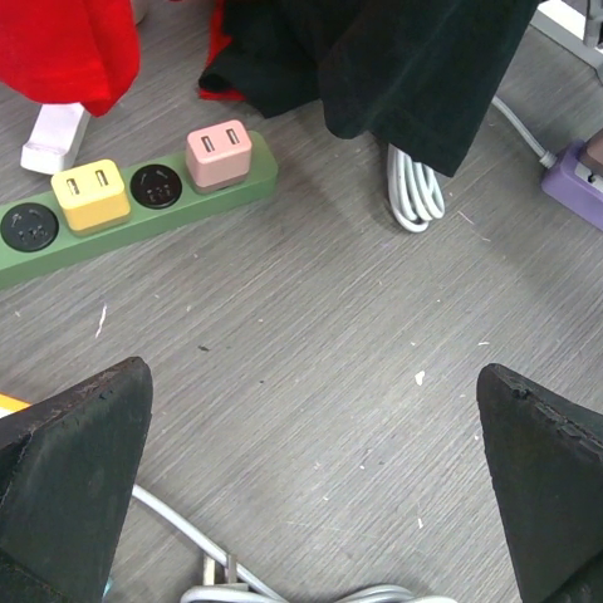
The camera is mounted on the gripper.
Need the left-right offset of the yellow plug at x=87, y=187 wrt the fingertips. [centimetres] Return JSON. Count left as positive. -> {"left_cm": 14.1}
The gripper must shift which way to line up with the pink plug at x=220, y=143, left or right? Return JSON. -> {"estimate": "left"}
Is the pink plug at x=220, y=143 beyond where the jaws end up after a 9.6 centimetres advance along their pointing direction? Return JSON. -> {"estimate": true}
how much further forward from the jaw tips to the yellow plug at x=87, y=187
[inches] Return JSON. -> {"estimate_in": 7.3}
